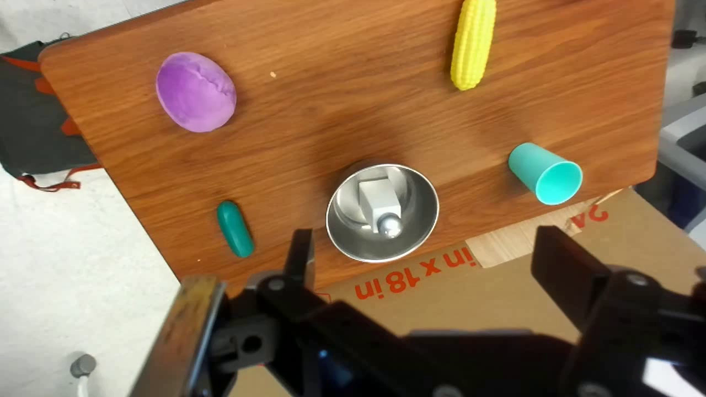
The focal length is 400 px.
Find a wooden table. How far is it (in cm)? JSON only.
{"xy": [331, 83], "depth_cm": 39.6}
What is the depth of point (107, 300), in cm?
135.0
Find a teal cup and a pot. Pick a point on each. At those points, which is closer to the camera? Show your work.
Teal cup: pixel (543, 172), depth ≈ 40.6 cm
Pot: pixel (411, 240), depth ≈ 46.4 cm
Depths: 40.6 < 46.4
Answer: teal cup
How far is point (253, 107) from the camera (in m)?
0.396
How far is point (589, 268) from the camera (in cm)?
12.7
